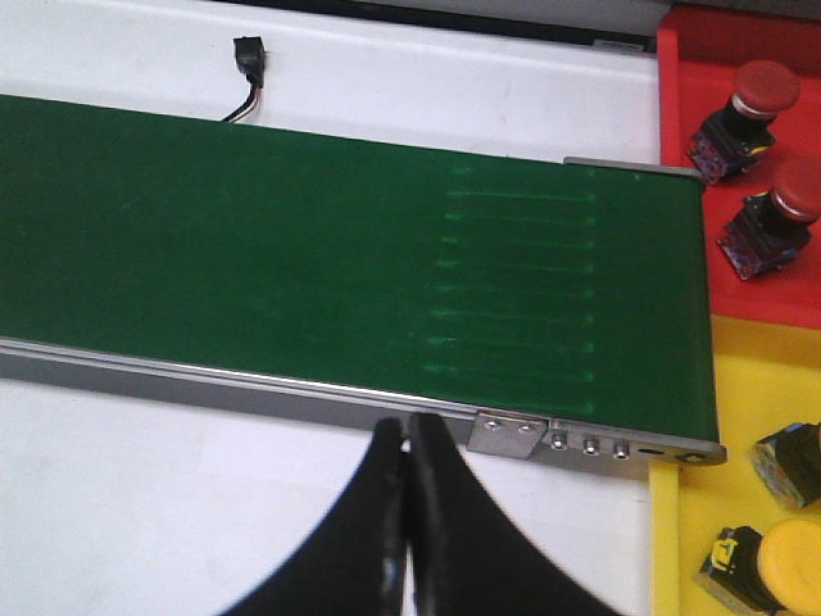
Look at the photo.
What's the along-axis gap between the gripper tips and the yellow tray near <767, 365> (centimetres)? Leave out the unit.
23.7
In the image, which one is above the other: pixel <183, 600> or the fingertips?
the fingertips
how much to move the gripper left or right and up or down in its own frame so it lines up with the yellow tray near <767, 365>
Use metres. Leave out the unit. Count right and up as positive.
[0.206, -0.099]
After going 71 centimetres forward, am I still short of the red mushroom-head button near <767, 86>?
no
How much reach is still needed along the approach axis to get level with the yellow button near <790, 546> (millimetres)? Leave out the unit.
109
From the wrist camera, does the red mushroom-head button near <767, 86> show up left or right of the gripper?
right
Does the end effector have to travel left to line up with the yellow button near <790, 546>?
no
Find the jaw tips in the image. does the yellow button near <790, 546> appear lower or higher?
lower
